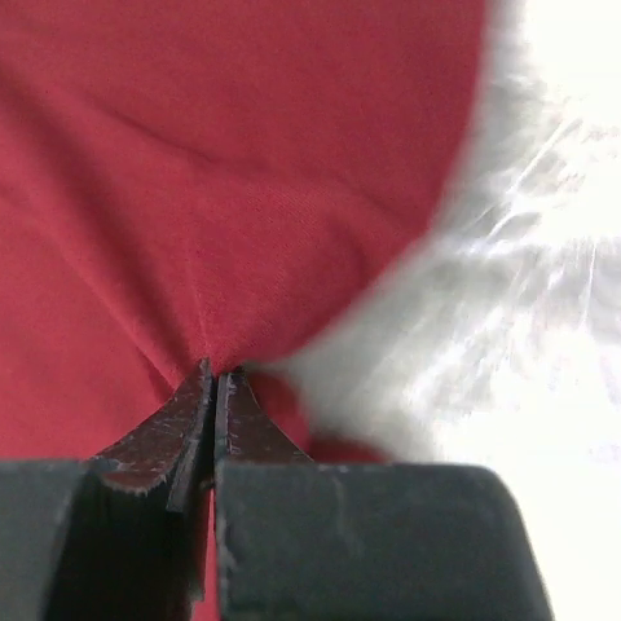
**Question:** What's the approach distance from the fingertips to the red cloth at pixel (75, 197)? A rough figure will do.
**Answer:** About 4 inches, forward only.

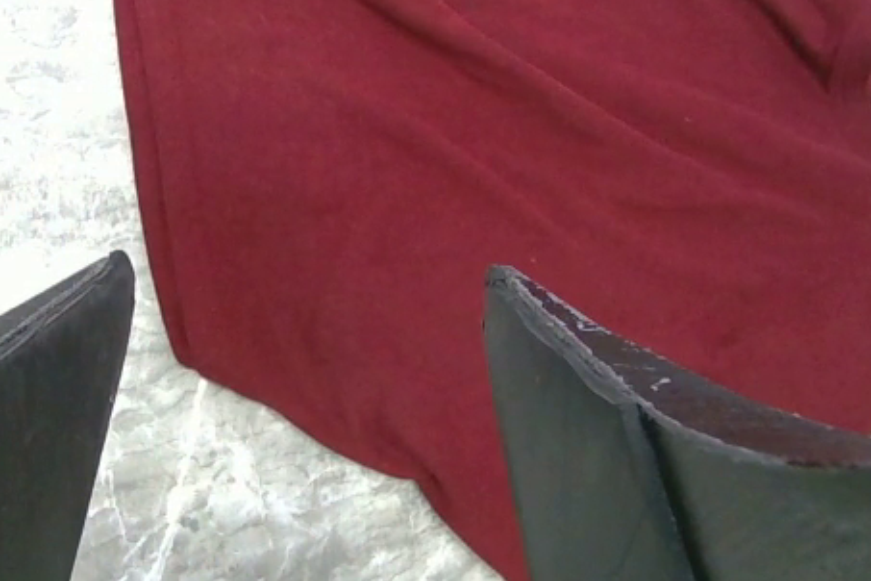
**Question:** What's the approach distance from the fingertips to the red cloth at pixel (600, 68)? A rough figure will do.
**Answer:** About 11 inches, forward only.

